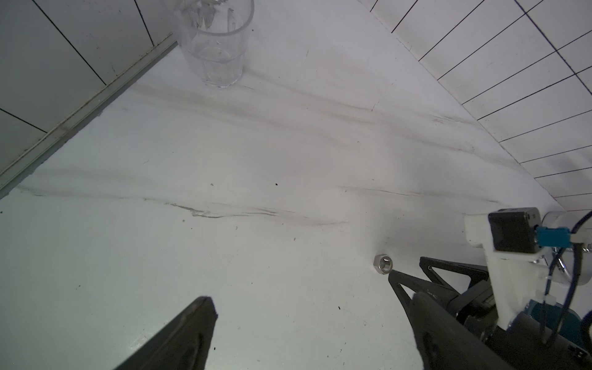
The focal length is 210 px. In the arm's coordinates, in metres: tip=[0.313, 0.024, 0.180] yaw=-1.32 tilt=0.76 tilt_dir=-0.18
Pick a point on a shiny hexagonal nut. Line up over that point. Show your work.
Shiny hexagonal nut: pixel (383, 262)
Where the gripper would land: (253, 259)
Error right in the picture ~ 0.183 m
Error up in the picture ~ -0.011 m
Picture right, in the arm's axes = (cos(yaw), sin(yaw)) = (cos(-1.32), sin(-1.32)) = (0.248, -0.969)
Picture up, in the arm's axes = (-sin(yaw), cos(yaw)) = (0.969, 0.248)
Move = error right * picture right + error up * picture up = 0.183 * (0.248, -0.969) + (-0.011) * (0.969, 0.248) = (0.035, -0.180) m
Goal = tip + move = (0.313, 0.024) + (0.035, -0.180) = (0.348, -0.156) m
Distance to move = sqrt(0.035**2 + (-0.180)**2) = 0.183 m
Lined up before the move (within 0.02 m)? 0.183 >= 0.02, so no
